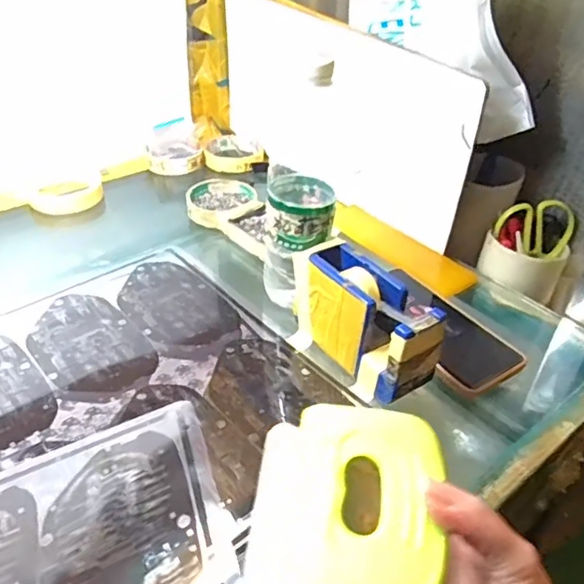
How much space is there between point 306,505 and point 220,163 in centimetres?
60.9

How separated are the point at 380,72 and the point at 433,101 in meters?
0.084

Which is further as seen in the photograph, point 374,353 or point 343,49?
point 343,49

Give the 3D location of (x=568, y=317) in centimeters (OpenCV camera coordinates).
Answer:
(27.6, 2.6, 56.9)

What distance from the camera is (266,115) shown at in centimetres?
82.7

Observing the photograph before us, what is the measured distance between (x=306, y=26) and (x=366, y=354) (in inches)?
17.39

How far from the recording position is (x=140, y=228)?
0.845 metres

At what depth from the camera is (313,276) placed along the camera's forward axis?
0.477 metres

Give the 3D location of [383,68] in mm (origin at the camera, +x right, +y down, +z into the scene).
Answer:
(100, -243, 623)

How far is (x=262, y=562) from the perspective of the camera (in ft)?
0.886

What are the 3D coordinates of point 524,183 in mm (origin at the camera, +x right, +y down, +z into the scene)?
(270, -125, 667)

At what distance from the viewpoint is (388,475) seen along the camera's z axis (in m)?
0.273

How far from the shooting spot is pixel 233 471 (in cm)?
39.8

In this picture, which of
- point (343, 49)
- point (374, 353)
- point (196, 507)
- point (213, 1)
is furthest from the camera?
point (213, 1)

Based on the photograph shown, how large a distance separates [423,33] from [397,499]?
483 mm

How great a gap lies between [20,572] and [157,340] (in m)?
0.237

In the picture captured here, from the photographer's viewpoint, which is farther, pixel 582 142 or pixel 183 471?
pixel 582 142

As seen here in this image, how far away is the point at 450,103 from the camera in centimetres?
55.6

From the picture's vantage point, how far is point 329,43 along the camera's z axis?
2.220ft

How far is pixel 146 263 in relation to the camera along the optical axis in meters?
0.596

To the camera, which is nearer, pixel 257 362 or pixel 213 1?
pixel 257 362

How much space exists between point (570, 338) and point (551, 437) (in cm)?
13.8

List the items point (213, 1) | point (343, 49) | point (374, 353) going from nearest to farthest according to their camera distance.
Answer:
point (374, 353), point (343, 49), point (213, 1)
